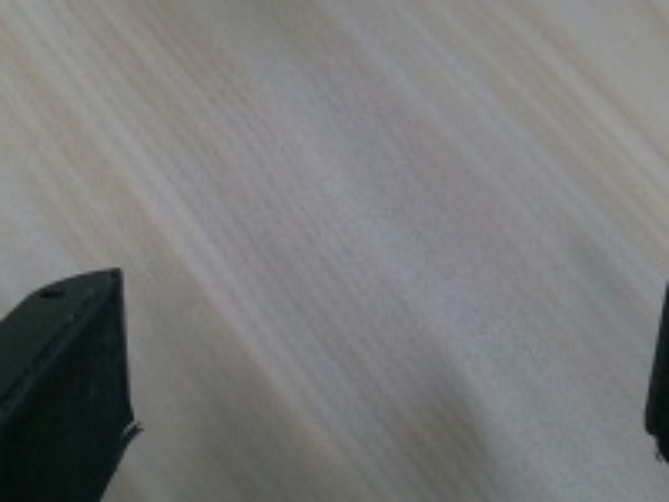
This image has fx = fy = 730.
farther item, pixel [102, 219] vs pixel [513, 21]	pixel [513, 21]
pixel [326, 386] or pixel [466, 81] farther away	pixel [466, 81]
depth of pixel [486, 473] (inches)	5.2
depth at pixel [560, 316] (inches)	5.6
pixel [383, 326] observed depth (inches)	5.3
